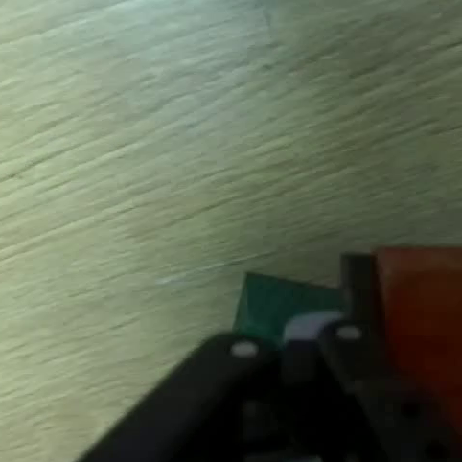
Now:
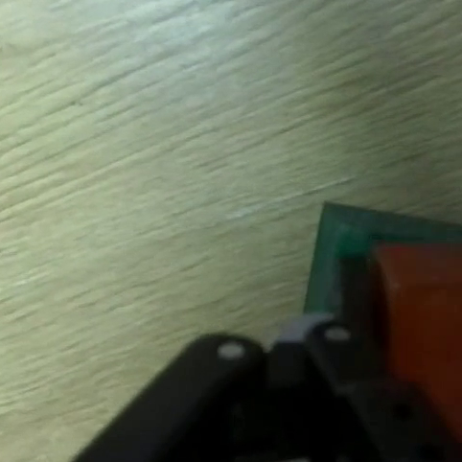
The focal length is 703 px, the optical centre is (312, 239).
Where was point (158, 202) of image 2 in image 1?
[91, 268]
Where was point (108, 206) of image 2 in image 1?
[45, 270]
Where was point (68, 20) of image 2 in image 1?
[9, 100]
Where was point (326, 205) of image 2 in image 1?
[248, 274]
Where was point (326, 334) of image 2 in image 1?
on the gripper
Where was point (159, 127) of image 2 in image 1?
[93, 201]
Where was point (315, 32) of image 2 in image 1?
[241, 119]
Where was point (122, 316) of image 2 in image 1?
[56, 368]
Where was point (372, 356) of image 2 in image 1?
on the gripper
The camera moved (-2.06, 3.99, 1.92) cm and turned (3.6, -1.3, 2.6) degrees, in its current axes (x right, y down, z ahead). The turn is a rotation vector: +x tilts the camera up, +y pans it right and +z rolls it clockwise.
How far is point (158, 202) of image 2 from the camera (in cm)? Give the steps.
Same point in image 1: (91, 268)
Lens distortion: small
With the camera's turn undone = (91, 268) rotated by (-3.6, 1.3, -2.6) degrees = (110, 322)
Shift in y = 322 - 202 = 120 px
Pixels from centre = 322 - 239 = 83 px
Depth = (focal length * move down - pixels from centre * move ahead) / shift = (703 * 3.99 - 83 * 1.92) / 120 = (2804.97 - 159.36) / 120 = 2645.61 / 120 = 22.0 cm
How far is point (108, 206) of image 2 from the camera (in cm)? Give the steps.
Same point in image 1: (45, 270)
Lens distortion: small
With the camera's turn undone = (45, 270) rotated by (-3.6, 1.3, -2.6) degrees = (64, 326)
Shift in y = 326 - 206 = 120 px
Pixels from centre = 326 - 239 = 87 px
Depth = (focal length * move down - pixels from centre * move ahead) / shift = (703 * 3.99 - 87 * 1.92) / 120 = (2804.97 - 167.04) / 120 = 2637.93 / 120 = 22.0 cm
